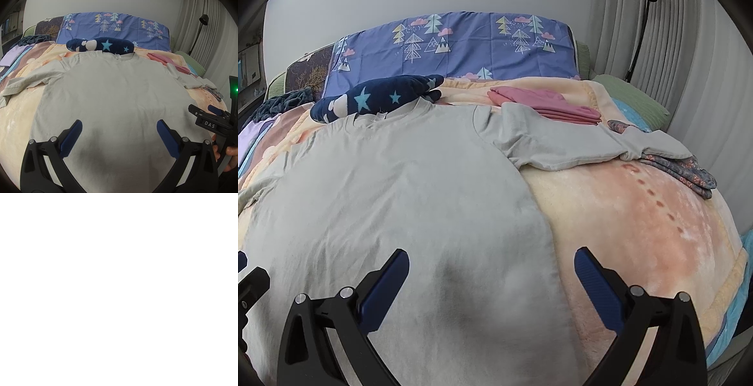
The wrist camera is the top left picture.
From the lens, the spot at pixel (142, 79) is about 0.291 m away.
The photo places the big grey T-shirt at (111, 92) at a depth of 0.222 m.
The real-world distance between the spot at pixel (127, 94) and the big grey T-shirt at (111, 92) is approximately 0.038 m.
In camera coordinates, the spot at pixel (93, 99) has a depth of 0.193 m.
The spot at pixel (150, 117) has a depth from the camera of 0.180 m.
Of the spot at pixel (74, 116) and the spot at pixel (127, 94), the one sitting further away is the spot at pixel (127, 94).
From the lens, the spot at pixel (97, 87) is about 0.225 m away.
